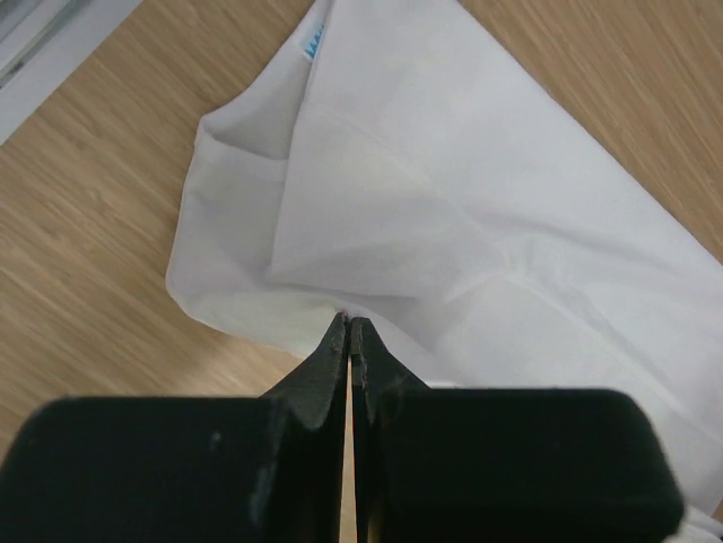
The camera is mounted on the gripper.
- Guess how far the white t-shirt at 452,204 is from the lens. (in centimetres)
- It's about 32.4 centimetres away.
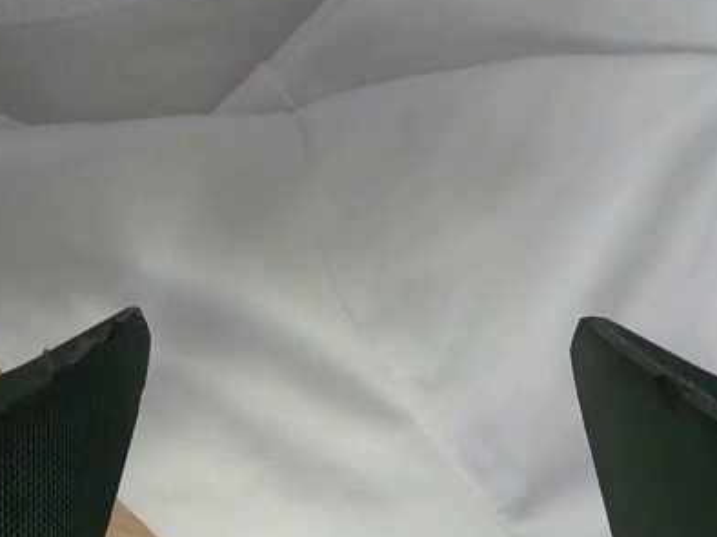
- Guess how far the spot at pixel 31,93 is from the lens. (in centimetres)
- It's about 14.7 centimetres away.
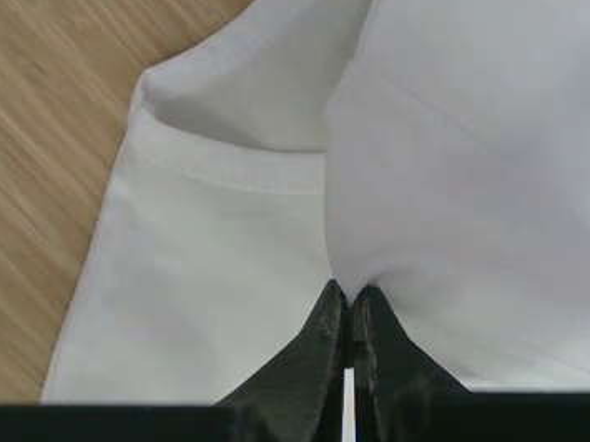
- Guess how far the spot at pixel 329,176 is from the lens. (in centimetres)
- It's about 22.6 centimetres away.
